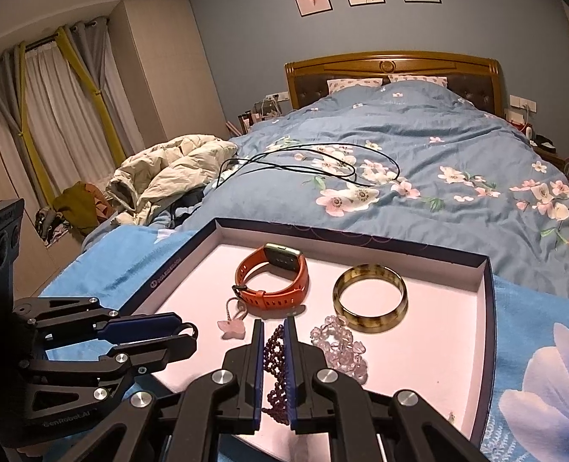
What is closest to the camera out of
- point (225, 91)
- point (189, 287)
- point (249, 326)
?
point (249, 326)

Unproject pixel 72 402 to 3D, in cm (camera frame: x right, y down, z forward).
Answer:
(-9.1, 7.0, 6.4)

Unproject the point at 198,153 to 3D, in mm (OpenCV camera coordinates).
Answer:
(-306, -289, 881)

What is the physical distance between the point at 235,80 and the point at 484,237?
9.069 ft

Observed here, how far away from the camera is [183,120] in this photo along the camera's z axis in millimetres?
2332

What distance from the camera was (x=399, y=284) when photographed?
199 mm

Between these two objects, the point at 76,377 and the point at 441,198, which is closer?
the point at 76,377

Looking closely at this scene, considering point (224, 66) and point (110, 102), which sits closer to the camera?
point (110, 102)

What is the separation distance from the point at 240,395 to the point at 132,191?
79.0cm

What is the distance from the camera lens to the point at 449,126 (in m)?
0.89

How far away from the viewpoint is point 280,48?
79.20 inches

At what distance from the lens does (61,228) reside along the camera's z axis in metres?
1.47

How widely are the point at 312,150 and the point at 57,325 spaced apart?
2.298 feet

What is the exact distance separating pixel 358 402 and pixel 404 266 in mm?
171

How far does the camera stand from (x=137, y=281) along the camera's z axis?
296 millimetres

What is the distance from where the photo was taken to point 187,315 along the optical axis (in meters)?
0.23

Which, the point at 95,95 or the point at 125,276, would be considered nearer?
the point at 125,276

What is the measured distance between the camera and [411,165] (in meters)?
0.71

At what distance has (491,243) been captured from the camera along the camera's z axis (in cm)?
36.5

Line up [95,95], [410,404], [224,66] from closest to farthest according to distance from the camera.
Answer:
[410,404], [95,95], [224,66]

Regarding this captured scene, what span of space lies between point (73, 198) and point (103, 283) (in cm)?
187.8

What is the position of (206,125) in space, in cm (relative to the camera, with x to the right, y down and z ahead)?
(-82.7, -116.6, 259.7)

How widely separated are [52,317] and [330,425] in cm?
18.4
